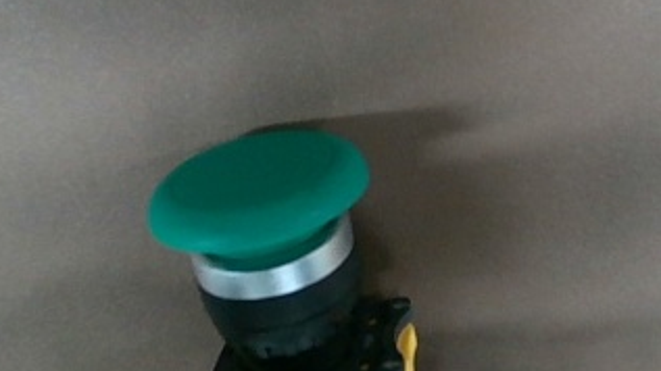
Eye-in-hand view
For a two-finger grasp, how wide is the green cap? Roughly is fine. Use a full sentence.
The green cap has a width of 0.04 meters.

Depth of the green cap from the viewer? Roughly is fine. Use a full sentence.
The green cap is at a depth of 0.14 meters.

